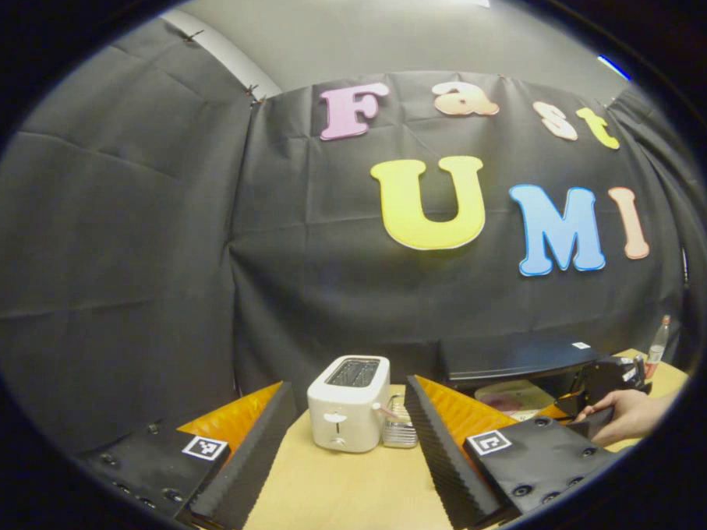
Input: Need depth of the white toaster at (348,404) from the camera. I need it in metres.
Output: 0.347 m.
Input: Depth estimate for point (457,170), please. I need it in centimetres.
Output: 69.1 cm.
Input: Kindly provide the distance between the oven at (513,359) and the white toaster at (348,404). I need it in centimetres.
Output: 31.7 cm.
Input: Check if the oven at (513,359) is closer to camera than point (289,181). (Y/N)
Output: Y.
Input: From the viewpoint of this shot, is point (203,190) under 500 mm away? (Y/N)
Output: N.
